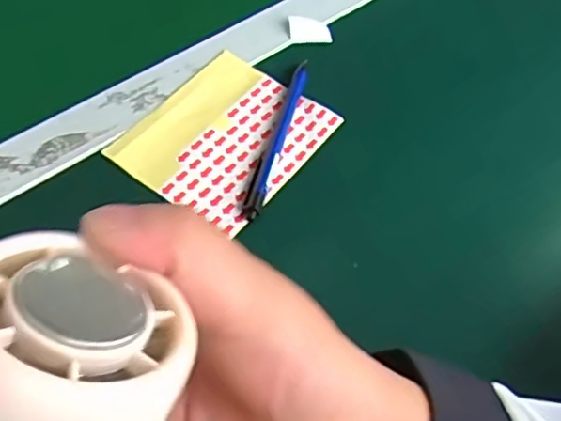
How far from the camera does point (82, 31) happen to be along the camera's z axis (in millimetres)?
816

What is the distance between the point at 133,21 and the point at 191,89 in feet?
1.528

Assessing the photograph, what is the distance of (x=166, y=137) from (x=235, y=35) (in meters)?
0.107

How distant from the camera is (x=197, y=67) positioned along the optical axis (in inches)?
16.86

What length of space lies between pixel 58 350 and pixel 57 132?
283 mm

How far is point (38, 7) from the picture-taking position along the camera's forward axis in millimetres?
795

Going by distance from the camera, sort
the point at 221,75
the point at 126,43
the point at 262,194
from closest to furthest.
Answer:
1. the point at 262,194
2. the point at 221,75
3. the point at 126,43

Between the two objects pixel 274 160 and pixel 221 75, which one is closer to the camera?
pixel 274 160

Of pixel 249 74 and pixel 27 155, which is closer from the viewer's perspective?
pixel 27 155

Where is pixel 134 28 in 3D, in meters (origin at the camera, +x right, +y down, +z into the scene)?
(-0.195, -0.244, 0.826)

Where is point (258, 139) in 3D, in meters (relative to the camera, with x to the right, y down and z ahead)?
(-0.014, -0.045, 0.395)

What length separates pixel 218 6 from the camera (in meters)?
0.815

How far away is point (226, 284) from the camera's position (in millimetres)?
167

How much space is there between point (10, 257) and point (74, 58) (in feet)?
2.418

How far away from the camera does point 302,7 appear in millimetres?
463

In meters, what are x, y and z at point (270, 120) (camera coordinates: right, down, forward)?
(-0.007, -0.058, 0.404)

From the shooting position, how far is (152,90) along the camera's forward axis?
0.412 meters

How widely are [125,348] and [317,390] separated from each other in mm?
69

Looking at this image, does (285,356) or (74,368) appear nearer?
(74,368)

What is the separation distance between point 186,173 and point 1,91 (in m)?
0.525

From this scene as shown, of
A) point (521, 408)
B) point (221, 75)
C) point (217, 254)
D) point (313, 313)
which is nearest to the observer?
point (217, 254)

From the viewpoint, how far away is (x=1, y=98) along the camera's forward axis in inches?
30.91

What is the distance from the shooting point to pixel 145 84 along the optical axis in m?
0.414
